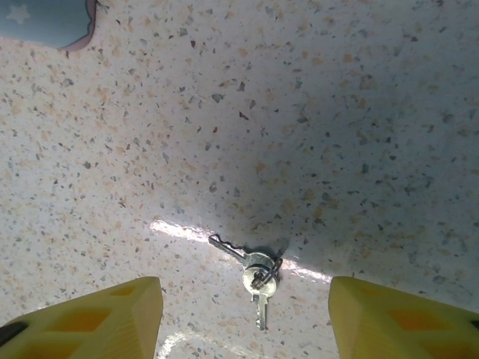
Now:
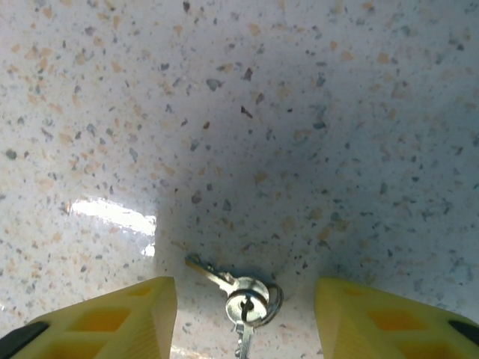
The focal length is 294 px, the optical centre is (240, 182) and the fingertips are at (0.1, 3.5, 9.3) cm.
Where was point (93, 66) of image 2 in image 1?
[135, 96]
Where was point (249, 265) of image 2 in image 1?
[259, 242]
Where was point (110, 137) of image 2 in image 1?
[149, 146]
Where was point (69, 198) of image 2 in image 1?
[124, 194]
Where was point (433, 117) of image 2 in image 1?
[400, 102]
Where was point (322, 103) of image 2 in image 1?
[302, 101]
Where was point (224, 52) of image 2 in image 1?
[223, 72]
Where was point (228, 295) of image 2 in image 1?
[244, 270]
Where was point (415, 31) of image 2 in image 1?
[371, 32]
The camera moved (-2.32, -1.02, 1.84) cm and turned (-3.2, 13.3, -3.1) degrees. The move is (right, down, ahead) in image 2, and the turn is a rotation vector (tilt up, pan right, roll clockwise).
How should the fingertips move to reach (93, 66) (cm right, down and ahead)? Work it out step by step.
In image 1: (135, 96)
Lens distortion: small
Without the rotation = (135, 96) rotated by (3.2, -13.3, 3.1) degrees = (53, 58)
Shift in x = 53 - 93 = -40 px
Pixels from centre = 53 - 240 = -187 px
Depth = (focal length · move right - pixels from centre · move ahead) / shift = (294 · (-2.32) - (-187) · 1.84) / (-40) = (-682.08 - (-344.08)) / (-40) = -338 / (-40) = 8.4 cm
Right of the camera = (x - centre x) · depth / focal length = (93 - 240) · 8.4 / 294 = -4.2 cm
Down from the camera = (y - centre y) · depth / focal length = (66 - 182) · 8.4 / 294 = -3.3 cm
Offset = (right, down, depth) - fingertips = (-4.2, -3.3, 8.4) - (0.1, 3.5, 9.3) = (-4.3, -6.8, -0.9) cm
If I closed now, would that point be between the fingertips? no
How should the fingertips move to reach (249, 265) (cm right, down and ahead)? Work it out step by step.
In image 1: (259, 242)
Lens distortion: small
Without the rotation = (259, 242) rotated by (3.2, -13.3, 3.1) degrees = (188, 225)
Shift in x = 188 - 249 = -61 px
Pixels from centre = 188 - 240 = -52 px
Depth = (focal length · move right - pixels from centre · move ahead) / shift = (294 · (-2.32) - (-52) · 1.84) / (-61) = (-682.08 - (-95.68)) / (-61) = -586.4 / (-61) = 9.6 cm
Right of the camera = (x - centre x) · depth / focal length = (249 - 240) · 9.6 / 294 = 0.3 cm
Down from the camera = (y - centre y) · depth / focal length = (265 - 182) · 9.6 / 294 = 2.7 cm
Offset = (right, down, depth) - fingertips = (0.3, 2.7, 9.6) - (0.1, 3.5, 9.3) = (0.2, -0.8, 0.3) cm
If I closed now, would that point be between the fingertips? maybe
